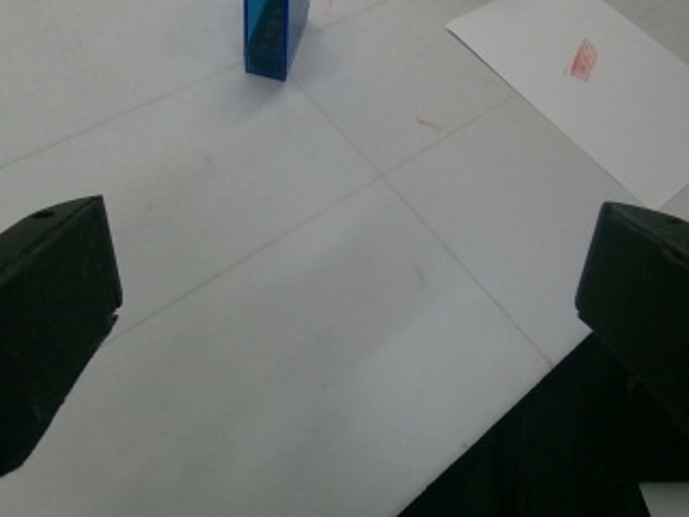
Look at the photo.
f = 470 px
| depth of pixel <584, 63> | 27.1 centimeters |
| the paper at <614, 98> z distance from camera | 26.3 centimeters |
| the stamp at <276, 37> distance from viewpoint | 21.0 centimeters |
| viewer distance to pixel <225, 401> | 16.2 centimeters |
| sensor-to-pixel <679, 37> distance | 29.5 centimeters |
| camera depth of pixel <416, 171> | 22.0 centimeters |
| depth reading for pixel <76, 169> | 19.1 centimeters |
